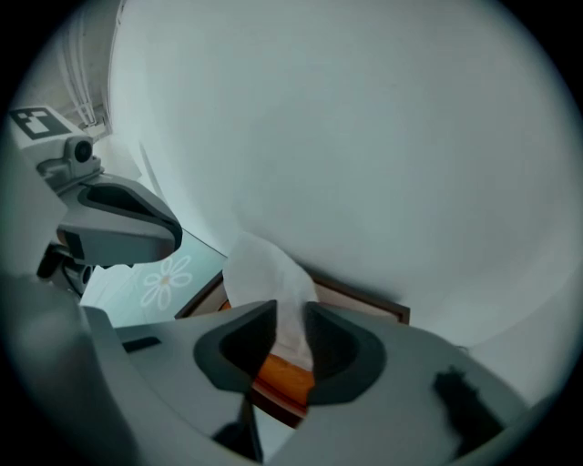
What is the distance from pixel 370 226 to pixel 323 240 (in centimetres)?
4.5

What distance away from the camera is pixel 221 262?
29.6cm

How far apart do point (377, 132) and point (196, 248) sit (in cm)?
43.2

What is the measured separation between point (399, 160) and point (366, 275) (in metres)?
0.106

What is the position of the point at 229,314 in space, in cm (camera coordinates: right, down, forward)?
(-4.1, 5.4, 7.7)

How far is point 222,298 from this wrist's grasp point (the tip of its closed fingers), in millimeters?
92

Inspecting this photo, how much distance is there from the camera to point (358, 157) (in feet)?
0.245

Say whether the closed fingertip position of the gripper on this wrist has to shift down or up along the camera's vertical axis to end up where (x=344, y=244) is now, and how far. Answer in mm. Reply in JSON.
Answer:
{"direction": "up", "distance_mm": 42}

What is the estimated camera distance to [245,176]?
129 millimetres

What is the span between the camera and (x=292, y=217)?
5.10 inches

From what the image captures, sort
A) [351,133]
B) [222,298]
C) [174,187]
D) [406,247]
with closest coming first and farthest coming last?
[351,133]
[406,247]
[222,298]
[174,187]

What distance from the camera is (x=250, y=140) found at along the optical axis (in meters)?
0.102

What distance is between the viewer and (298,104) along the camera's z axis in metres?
0.071

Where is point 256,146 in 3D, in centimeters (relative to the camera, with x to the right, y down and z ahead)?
(-3.0, -7.2, 10.3)

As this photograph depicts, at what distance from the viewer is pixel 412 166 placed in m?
0.061

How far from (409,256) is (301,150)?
0.118 m

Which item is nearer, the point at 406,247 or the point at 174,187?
the point at 406,247

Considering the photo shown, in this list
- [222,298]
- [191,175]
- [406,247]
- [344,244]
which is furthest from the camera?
[191,175]

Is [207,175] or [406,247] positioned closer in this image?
[406,247]

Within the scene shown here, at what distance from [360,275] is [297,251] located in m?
0.073

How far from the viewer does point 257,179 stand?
0.408 ft

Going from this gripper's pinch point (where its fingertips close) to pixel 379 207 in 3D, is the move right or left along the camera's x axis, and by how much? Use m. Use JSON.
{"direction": "right", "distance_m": 0.067}

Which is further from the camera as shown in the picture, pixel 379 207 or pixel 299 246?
pixel 299 246

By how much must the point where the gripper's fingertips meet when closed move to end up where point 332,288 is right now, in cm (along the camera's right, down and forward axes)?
(5.4, 1.3, 4.3)

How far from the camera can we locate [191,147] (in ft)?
0.473

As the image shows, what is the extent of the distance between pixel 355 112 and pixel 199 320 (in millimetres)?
148

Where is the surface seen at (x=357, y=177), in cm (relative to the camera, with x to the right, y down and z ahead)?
(4.3, -3.6, 8.3)
